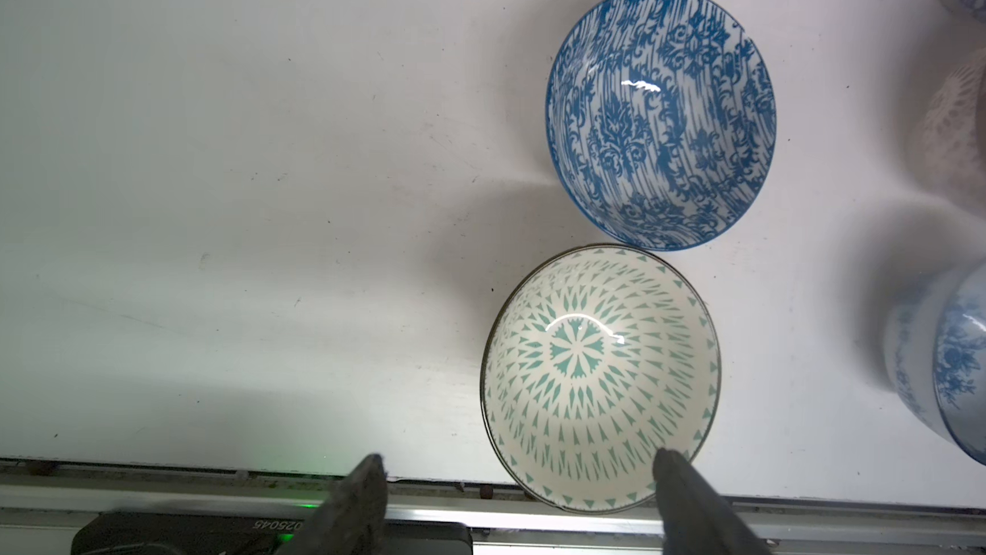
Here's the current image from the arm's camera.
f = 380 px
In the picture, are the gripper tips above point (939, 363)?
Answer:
No.
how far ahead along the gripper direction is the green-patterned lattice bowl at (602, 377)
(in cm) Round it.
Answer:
About 11 cm.
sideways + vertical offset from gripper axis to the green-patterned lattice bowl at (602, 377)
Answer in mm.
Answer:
Right: 45 mm / down: 78 mm.
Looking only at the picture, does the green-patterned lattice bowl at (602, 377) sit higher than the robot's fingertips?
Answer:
Yes.
